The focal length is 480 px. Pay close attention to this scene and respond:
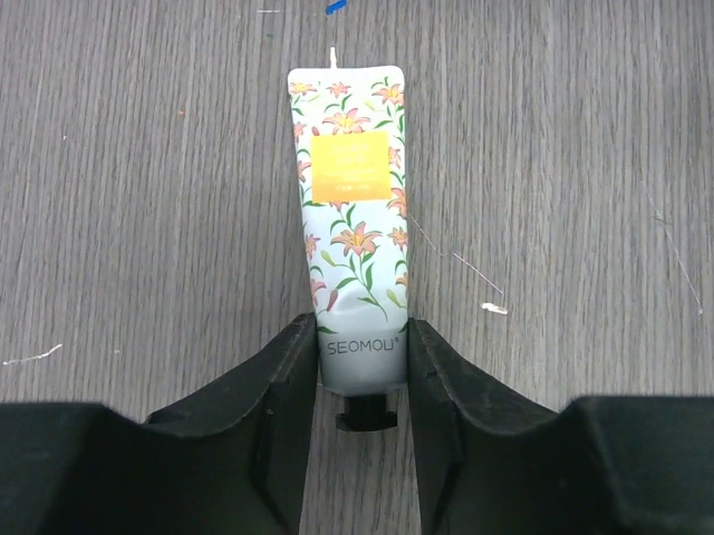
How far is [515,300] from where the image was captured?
0.15m

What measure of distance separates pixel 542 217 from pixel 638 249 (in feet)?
0.10

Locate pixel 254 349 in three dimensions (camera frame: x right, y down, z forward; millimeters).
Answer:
(-33, 26, 155)

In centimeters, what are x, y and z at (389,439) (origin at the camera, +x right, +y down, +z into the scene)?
(1.0, 5.4, 15.0)

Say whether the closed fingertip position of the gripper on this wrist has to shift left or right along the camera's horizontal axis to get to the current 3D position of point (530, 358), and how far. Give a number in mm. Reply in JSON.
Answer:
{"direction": "right", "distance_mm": 53}

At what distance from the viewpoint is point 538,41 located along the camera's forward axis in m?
0.16

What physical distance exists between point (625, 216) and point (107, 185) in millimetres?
171

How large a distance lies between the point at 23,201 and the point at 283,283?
0.306 feet

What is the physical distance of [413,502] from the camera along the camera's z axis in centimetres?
14.7

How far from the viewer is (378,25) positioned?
16.3 cm

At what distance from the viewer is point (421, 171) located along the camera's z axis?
0.16 metres

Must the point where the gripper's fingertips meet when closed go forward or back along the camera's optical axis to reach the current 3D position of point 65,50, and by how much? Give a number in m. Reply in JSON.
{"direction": "forward", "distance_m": 0.019}

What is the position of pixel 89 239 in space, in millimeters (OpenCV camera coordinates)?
(-89, -9, 161)

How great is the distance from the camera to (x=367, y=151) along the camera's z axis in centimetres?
14.6

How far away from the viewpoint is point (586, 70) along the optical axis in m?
0.16

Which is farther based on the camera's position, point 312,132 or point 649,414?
point 312,132

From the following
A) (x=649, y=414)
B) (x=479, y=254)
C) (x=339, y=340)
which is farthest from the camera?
(x=479, y=254)

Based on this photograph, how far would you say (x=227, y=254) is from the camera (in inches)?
6.23

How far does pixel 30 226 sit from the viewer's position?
0.16 m

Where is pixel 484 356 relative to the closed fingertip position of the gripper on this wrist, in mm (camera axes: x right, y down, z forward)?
(39, 9, 1)

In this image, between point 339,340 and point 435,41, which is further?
point 435,41

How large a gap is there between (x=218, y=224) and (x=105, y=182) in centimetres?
4.2

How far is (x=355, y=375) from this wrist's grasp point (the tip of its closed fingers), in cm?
2.2

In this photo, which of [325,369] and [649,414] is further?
[325,369]

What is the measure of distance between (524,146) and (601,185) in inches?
1.09

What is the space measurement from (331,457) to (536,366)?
70 mm

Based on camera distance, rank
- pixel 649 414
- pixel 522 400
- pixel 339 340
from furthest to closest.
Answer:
pixel 339 340 → pixel 522 400 → pixel 649 414
